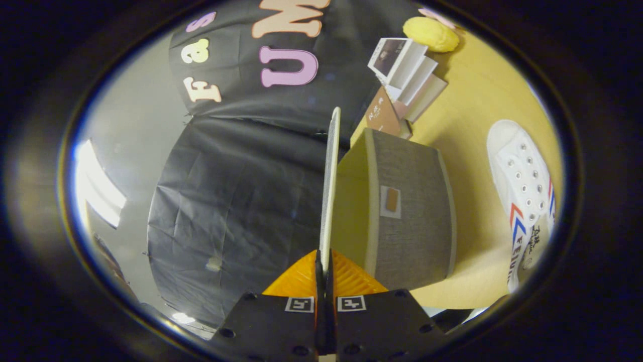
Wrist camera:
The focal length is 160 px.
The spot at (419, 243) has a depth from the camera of 170 millimetres.
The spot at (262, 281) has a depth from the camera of 730 millimetres.
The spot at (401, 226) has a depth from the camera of 173 millimetres.
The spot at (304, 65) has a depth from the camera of 590 millimetres.
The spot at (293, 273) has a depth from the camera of 100 millimetres.
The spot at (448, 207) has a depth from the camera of 211 millimetres.
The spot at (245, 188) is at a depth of 889 millimetres.
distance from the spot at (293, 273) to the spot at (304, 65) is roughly 905 millimetres
